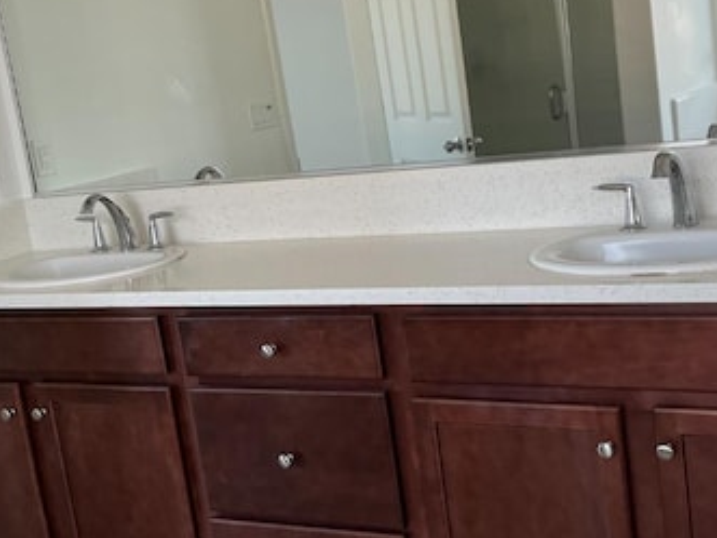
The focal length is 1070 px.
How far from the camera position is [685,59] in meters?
2.05

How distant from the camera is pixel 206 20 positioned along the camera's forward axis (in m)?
2.65

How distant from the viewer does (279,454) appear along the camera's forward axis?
208 centimetres

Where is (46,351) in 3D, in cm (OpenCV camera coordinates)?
(-66, 17, 234)

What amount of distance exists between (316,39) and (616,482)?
1280 mm

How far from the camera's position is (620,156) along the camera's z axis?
214 cm

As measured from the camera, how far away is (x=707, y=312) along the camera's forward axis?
160cm

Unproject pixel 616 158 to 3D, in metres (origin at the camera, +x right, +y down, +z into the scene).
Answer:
(0.53, -0.22, 2.14)

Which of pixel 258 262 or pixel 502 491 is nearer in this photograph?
pixel 502 491

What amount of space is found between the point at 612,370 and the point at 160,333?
3.03 ft

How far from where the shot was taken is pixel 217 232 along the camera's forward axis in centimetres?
268

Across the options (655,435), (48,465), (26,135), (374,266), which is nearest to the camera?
(655,435)

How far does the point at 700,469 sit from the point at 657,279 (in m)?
0.31

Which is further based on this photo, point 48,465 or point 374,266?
point 48,465

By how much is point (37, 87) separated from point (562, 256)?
5.43 ft

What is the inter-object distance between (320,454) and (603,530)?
549 mm

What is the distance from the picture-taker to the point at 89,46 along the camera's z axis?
2.82 meters

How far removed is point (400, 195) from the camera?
2.40 m

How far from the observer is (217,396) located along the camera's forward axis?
2.13 metres

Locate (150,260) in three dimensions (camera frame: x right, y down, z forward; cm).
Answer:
(-49, -2, 256)

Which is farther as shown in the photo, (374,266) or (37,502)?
(37,502)

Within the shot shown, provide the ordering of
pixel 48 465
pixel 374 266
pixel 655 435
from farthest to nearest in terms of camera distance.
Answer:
pixel 48 465 → pixel 374 266 → pixel 655 435

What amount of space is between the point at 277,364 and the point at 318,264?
0.25 metres
